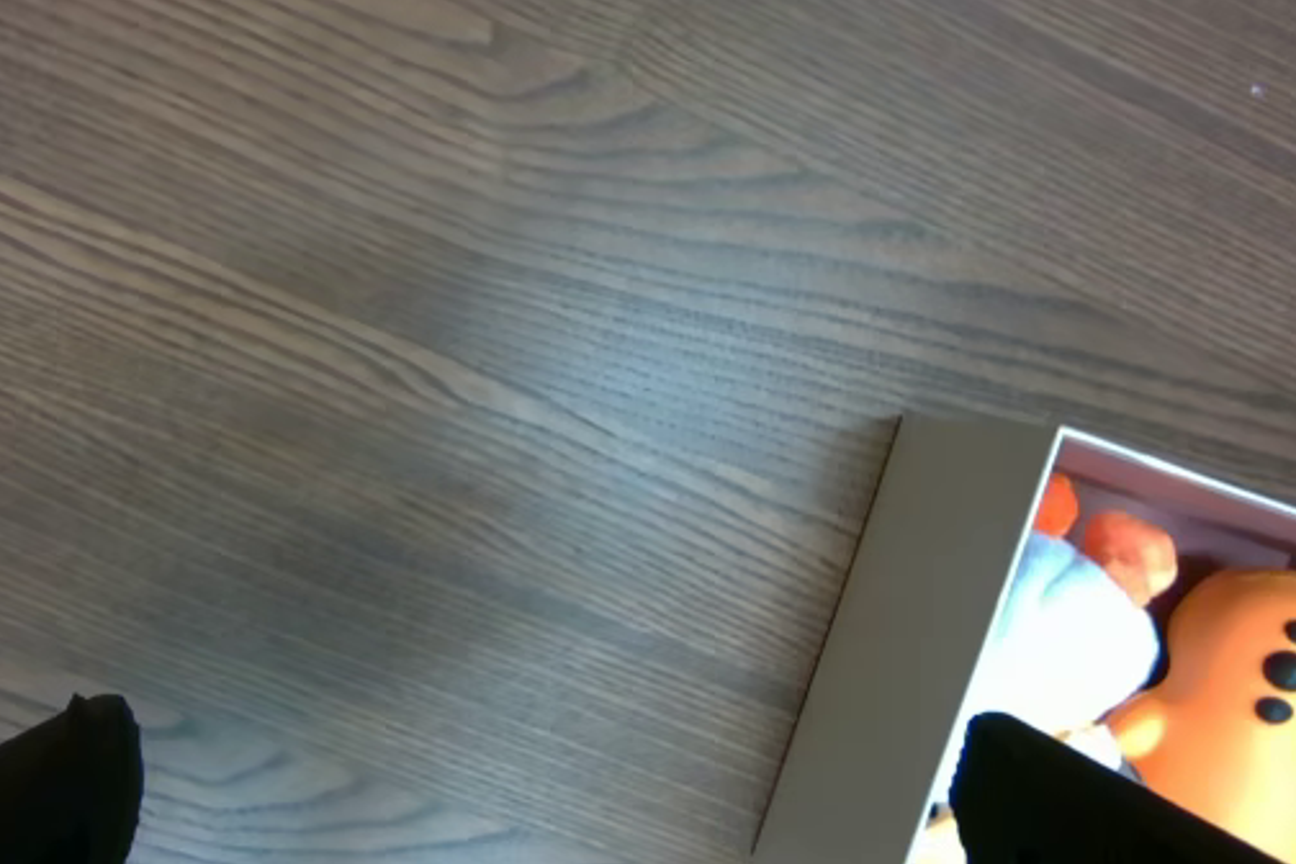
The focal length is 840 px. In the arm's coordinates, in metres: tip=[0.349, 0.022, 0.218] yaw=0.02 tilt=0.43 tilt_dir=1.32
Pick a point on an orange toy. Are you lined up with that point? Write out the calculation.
Orange toy: pixel (1233, 736)
Where the gripper would land: (480, 508)
Offset right in the picture ≈ 0.270 m
Offset up in the picture ≈ -0.078 m
Picture right, in the arm's axes = (cos(yaw), sin(yaw)) = (cos(0.02), sin(0.02)) = (1.000, 0.020)
Picture up, in the arm's axes = (-sin(yaw), cos(yaw)) = (-0.020, 1.000)
Move = offset right × picture right + offset up × picture up = 0.270 × (1.000, 0.020) + (-0.078) × (-0.020, 1.000) = (0.272, -0.073) m
Target = tip + move = (0.349, 0.022) + (0.272, -0.073) = (0.621, -0.051) m
Distance to move = √(0.272² + (-0.073)²) = 0.282 m
Lined up (within 0.02 m)? 0.282 ≥ 0.02, so no
